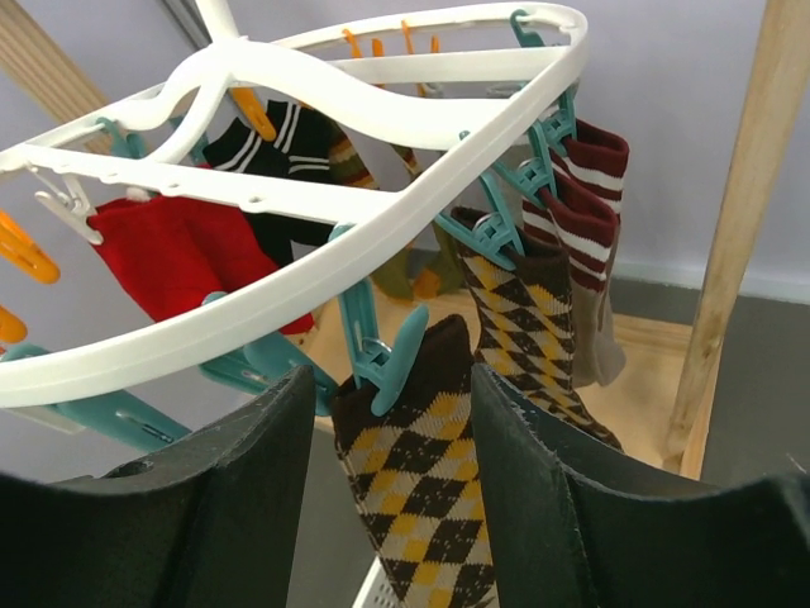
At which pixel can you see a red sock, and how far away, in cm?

column 179, row 253, 40 cm

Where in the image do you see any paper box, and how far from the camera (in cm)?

No paper box visible

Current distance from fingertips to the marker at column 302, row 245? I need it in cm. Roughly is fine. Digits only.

No marker in this image

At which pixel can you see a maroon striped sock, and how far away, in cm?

column 585, row 194, 28 cm

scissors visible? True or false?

False

